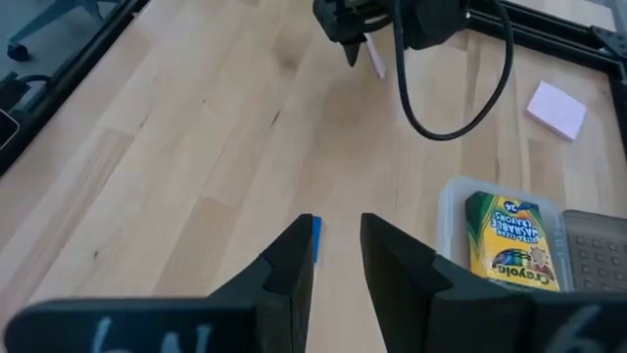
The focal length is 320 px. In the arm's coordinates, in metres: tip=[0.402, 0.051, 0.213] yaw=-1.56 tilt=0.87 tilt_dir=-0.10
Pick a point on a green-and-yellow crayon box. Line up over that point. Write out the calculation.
Green-and-yellow crayon box: at (510, 254)
Going straight down, the gripper lands at: (294, 305)
Error right in the picture ≈ 0.213 m
Error up in the picture ≈ 0.046 m
Picture right, in the arm's axes = (cos(yaw), sin(yaw)) = (cos(-1.56), sin(-1.56)) = (0.011, -1.000)
Picture up, in the arm's axes = (-sin(yaw), cos(yaw)) = (1.000, 0.011)
Move = error right × picture right + error up × picture up = 0.213 × (0.011, -1.000) + 0.046 × (1.000, 0.011) = (0.048, -0.212) m
Target = tip + move = (0.402, 0.051) + (0.048, -0.212) = (0.450, -0.161) m
Distance to move = √(0.048² + (-0.212)²) = 0.217 m
Already lined up (within 0.02 m)? 0.217 ≥ 0.02, so no
